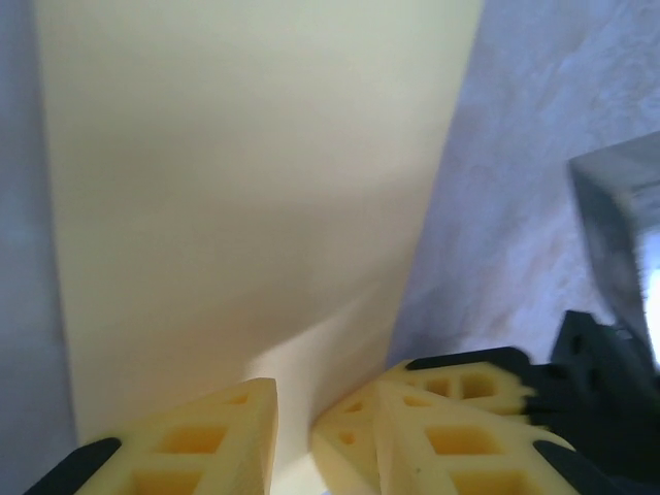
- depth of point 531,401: 0.101 meters.
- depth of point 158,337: 0.084 meters.
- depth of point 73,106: 0.063 meters.
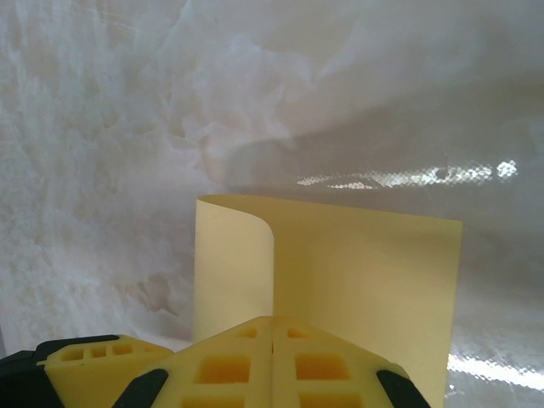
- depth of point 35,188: 0.330 meters.
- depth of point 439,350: 0.109 meters.
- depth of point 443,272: 0.105 meters.
